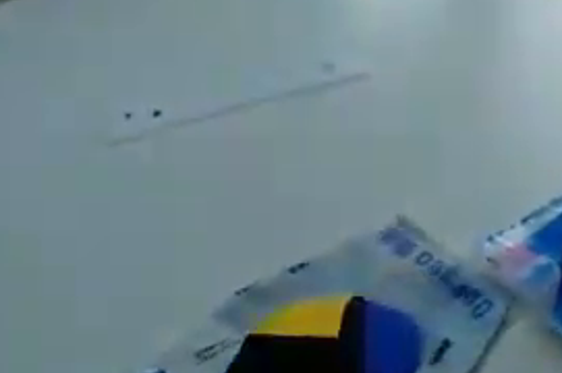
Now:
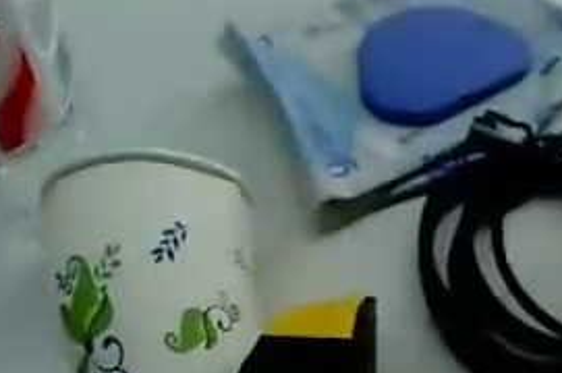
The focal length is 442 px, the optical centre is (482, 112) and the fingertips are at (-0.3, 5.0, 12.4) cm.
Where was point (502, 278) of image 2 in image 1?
out of view
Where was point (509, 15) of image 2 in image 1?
[394, 290]
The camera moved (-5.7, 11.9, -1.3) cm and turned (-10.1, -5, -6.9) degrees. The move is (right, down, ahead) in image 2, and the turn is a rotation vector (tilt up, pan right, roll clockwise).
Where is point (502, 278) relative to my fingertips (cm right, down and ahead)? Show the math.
Same point in image 1: out of view, so can't triangulate
Depth by eye: about 15.2 cm
Right of the camera: about 0.7 cm
Down from the camera: about 6.0 cm
Offset = (right, down, depth) - fingertips = (0.7, 6.0, 15.2) - (-0.3, 5.0, 12.4) = (1.0, 1.0, 2.8) cm
If I closed now, would that point be between the fingertips? no
